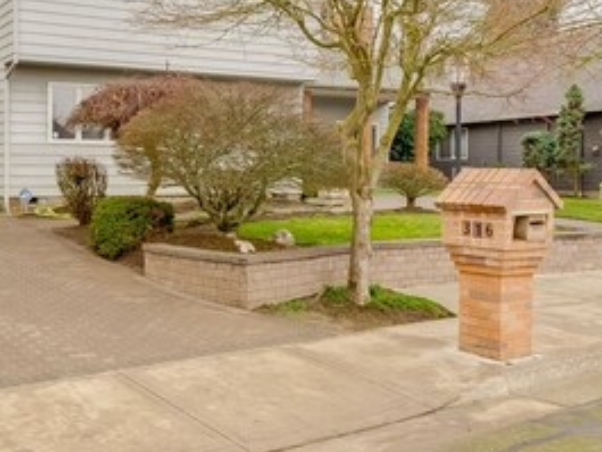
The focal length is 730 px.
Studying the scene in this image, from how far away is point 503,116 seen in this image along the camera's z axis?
25999 mm

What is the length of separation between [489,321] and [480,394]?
0.84 meters

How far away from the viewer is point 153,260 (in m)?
8.88

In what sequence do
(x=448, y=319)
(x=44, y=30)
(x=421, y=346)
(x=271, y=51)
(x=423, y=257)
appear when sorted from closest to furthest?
1. (x=421, y=346)
2. (x=448, y=319)
3. (x=423, y=257)
4. (x=44, y=30)
5. (x=271, y=51)

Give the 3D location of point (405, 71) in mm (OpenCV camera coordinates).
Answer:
(1006, -1584, 7786)

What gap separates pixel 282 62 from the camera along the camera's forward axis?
16354 mm

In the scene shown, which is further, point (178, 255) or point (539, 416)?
point (178, 255)

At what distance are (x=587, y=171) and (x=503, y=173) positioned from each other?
18.4m

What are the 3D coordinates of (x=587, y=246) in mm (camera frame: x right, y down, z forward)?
(4092, 268, 12064)

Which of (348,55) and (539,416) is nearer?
(539,416)

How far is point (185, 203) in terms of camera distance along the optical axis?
13427 mm

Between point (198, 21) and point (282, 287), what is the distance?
3024 mm

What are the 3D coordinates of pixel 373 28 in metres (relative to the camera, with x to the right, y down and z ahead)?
(0.71, -2.07, 7.89)

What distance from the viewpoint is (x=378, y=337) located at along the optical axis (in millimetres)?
7108

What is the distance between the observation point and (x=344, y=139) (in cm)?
808

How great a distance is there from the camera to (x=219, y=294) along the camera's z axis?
26.6 feet

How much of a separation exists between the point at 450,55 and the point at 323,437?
4.32 m

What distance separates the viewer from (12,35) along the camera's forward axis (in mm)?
12713

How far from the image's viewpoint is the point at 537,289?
395 inches

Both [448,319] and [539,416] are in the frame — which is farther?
[448,319]

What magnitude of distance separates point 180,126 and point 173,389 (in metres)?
4.46

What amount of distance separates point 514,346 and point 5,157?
10.1 m

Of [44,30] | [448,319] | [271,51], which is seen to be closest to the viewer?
[448,319]
